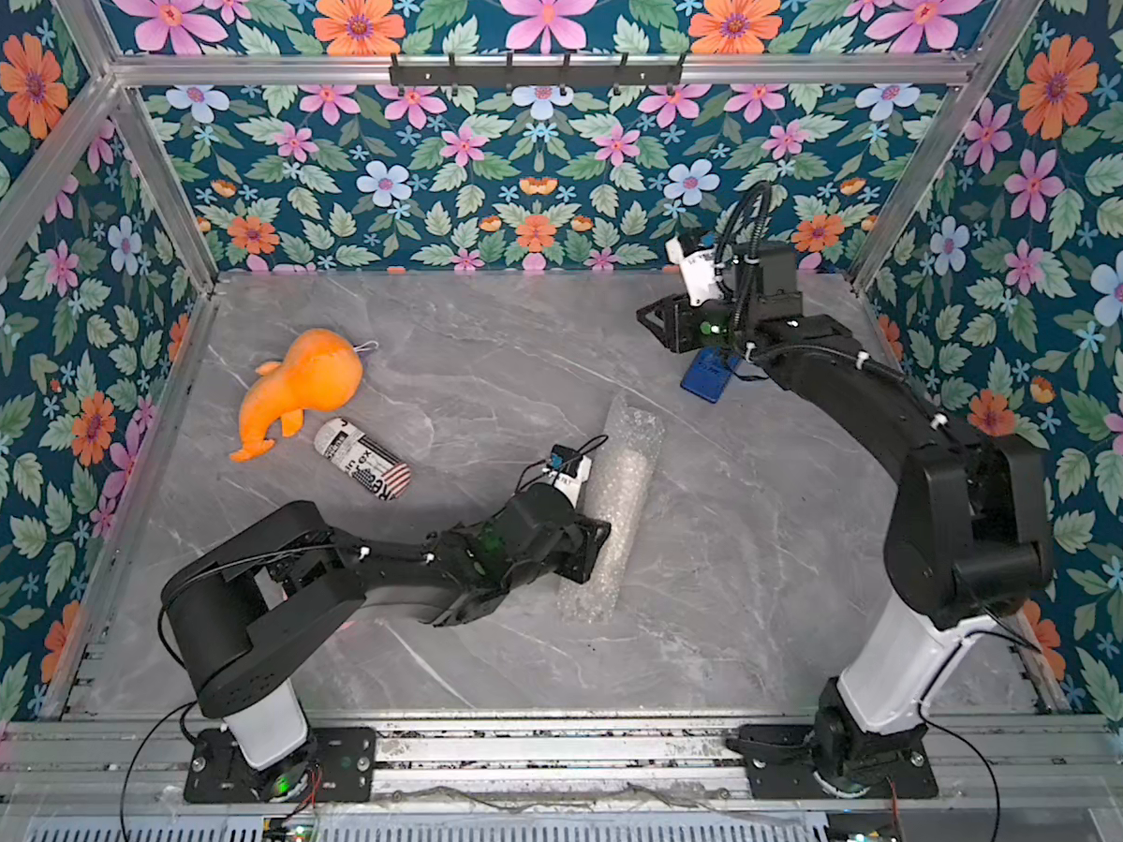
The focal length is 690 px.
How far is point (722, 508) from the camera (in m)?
0.949
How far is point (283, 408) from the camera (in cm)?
101.2
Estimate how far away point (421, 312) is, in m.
1.173
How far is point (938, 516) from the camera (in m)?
0.485
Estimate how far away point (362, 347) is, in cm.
106.3
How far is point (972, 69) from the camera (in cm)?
93.8
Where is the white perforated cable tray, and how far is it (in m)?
(52, 834), 0.718 m
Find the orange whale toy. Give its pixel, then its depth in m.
(323, 373), 1.012 m
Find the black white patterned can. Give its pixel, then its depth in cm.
(352, 451), 96.7 cm
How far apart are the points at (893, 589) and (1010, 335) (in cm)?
57.2
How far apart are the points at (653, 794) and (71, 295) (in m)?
0.930
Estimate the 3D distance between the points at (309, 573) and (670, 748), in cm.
50.4
